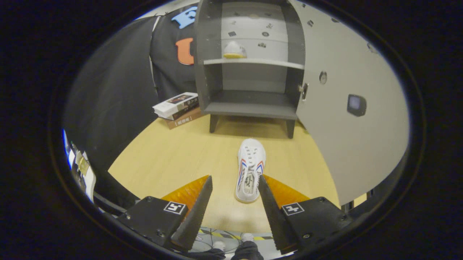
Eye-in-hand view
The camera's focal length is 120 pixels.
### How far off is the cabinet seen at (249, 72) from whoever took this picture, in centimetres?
54.7 cm.

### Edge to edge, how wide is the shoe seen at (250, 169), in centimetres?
6.6 cm.

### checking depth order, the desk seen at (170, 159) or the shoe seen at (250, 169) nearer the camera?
The shoe.

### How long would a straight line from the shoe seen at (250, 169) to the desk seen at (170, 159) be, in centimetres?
27.8 cm.

